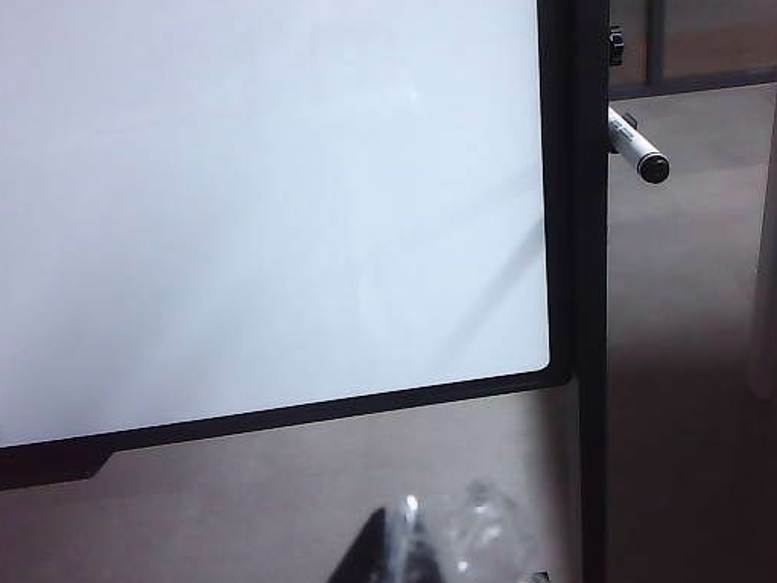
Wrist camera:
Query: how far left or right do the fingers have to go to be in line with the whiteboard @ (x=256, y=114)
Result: My estimate is 11.5 cm to the left.
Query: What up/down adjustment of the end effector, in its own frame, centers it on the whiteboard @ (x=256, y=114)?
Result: Go 5.9 cm down.
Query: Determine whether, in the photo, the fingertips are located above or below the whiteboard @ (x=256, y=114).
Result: The fingertips appear below the whiteboard @ (x=256, y=114) in the photo.
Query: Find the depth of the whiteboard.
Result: Around 39.4 cm.
